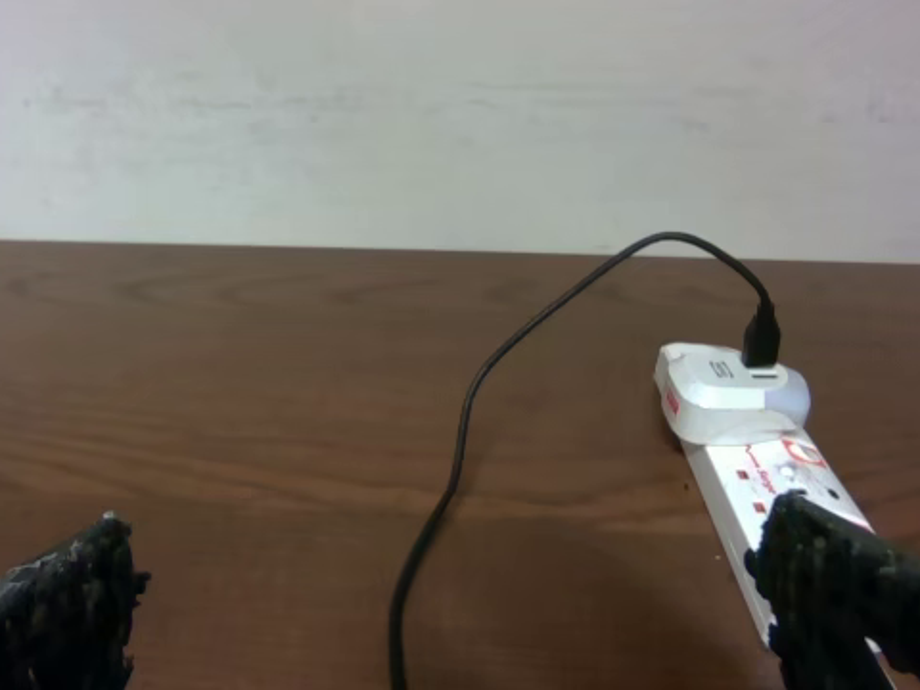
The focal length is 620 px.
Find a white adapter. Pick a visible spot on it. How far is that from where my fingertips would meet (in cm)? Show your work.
Where the fingertips would meet: at (428, 570), depth ≈ 9.5 cm
White adapter: at (735, 409), depth ≈ 31.5 cm
Ahead = object depth − fingertip depth = 31.5 − 9.5 = 22.0 cm
Right of the fingertips ≈ 15.6 cm
Down from the fingertips ≈ -0.1 cm
Straight-line distance = √(ahead² + right² + down²) = √(22.0² + 15.6² + (-0.1)²) = 27.0 cm
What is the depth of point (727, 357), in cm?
33.9
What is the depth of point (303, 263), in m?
0.587
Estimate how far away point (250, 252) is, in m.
0.611
